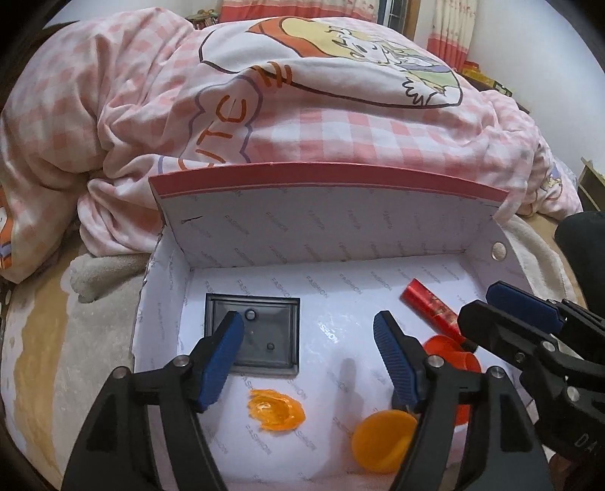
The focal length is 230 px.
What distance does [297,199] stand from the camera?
0.136m

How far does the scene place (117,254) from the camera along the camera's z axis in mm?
147

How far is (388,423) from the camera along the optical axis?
0.092 m

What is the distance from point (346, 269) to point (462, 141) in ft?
0.545

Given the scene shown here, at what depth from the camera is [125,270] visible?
0.153 metres

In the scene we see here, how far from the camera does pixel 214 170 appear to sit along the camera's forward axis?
0.109 meters

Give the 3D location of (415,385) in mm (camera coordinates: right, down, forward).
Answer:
(36, 44, 62)

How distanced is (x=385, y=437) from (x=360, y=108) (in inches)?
8.90

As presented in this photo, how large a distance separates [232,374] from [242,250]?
0.286ft

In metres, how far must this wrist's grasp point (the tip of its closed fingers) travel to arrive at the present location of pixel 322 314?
0.032

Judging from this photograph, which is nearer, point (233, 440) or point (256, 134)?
point (233, 440)

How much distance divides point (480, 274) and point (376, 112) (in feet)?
0.610

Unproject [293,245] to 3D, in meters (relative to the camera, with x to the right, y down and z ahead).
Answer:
(-0.010, -0.006, 0.169)

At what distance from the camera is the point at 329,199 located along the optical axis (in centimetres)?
14.0

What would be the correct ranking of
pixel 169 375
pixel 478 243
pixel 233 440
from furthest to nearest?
1. pixel 478 243
2. pixel 233 440
3. pixel 169 375

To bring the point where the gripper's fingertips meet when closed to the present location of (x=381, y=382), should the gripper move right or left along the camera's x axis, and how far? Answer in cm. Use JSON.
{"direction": "right", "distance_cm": 4.9}

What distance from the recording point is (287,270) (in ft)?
0.593

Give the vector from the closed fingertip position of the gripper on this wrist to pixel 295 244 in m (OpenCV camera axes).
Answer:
(-0.008, -0.041, 0.038)

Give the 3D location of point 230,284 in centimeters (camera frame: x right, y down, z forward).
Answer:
(-5.8, 2.4, 16.7)

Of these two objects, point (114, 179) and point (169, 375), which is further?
point (114, 179)

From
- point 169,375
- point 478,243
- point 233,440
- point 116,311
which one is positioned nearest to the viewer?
point 169,375

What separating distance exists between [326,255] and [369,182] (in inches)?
2.84

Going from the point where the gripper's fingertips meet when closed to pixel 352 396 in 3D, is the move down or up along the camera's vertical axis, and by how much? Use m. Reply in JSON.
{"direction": "down", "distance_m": 0.056}

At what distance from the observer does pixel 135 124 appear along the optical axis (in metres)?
0.133

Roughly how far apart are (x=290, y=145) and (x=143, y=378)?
16.2 centimetres

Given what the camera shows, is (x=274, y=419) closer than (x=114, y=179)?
Yes

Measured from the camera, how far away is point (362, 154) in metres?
0.148
